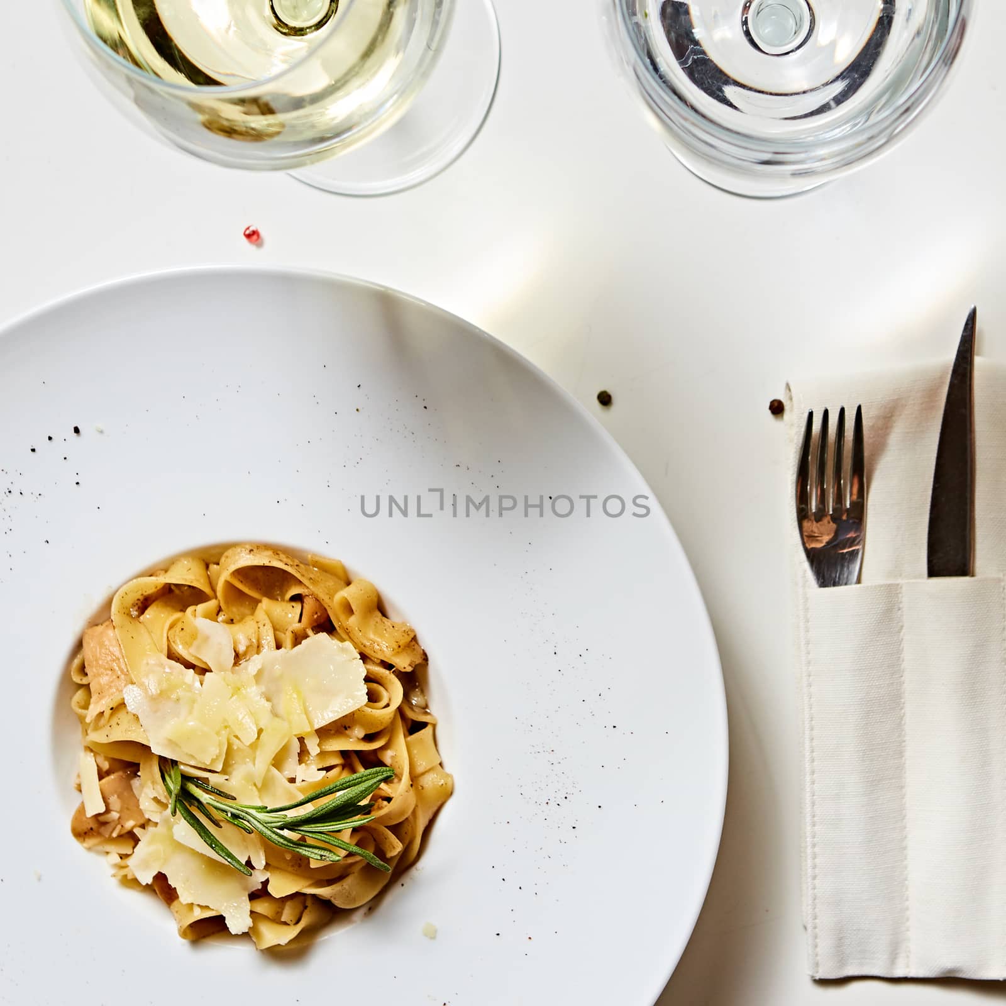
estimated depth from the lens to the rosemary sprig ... 47 centimeters
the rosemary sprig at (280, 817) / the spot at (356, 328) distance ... 16 centimeters
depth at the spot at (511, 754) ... 48 centimeters
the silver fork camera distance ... 50 centimeters
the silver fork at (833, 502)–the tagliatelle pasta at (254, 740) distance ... 21 centimeters
